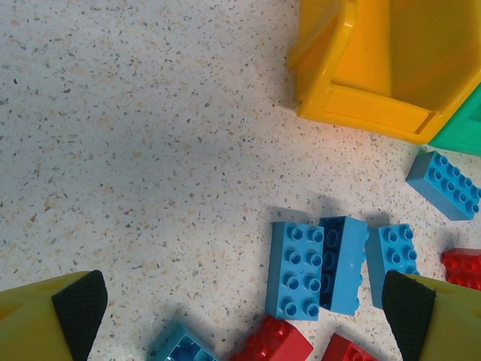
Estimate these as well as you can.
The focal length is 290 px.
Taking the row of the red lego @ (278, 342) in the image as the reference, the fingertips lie above it.
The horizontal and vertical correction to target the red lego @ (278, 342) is 0.8 inches right and 3.7 inches down.
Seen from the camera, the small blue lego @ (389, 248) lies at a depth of 8.8 inches.
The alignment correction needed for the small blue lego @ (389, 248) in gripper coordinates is 4.4 inches right and 3.0 inches down.
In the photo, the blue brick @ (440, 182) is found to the right of the gripper.
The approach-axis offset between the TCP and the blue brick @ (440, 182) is 6.2 inches.
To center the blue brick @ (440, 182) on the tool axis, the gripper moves 6.6 inches right and 1.7 inches down.
